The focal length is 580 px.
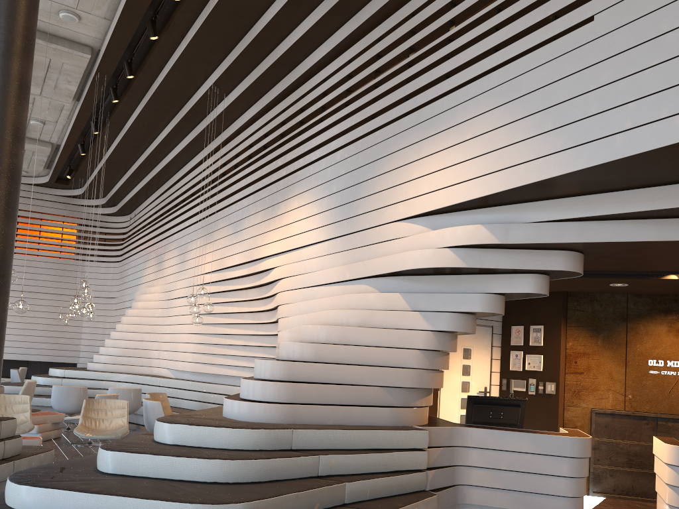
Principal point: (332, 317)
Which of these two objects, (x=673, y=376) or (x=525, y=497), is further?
(x=673, y=376)

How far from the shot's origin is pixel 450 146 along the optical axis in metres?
5.21

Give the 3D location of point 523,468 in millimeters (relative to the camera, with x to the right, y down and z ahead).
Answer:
(1759, 1388, 5389)

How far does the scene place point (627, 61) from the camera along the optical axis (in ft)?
12.4

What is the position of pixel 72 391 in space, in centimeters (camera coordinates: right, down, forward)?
(-436, 123, 980)

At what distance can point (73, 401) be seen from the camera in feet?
32.2

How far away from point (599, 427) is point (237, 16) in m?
6.92

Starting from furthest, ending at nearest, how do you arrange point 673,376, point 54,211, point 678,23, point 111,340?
point 54,211
point 111,340
point 673,376
point 678,23

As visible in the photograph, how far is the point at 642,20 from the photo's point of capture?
12.2 ft

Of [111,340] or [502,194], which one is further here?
[111,340]

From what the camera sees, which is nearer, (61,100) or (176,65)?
(176,65)

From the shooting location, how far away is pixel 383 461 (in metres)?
4.89

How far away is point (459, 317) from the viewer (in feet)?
17.7

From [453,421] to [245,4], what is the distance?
19.4ft

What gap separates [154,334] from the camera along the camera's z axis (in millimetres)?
12578

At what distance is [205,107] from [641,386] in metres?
7.88

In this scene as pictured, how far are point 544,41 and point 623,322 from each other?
4139 millimetres

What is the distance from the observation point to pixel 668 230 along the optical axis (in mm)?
4407

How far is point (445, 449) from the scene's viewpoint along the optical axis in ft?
17.8

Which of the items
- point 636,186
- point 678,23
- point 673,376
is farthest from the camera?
point 673,376

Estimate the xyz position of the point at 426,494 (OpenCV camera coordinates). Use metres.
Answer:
(0.81, 1.52, 5.02)

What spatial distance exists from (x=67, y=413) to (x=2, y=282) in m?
5.01

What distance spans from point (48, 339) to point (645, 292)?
1559 cm
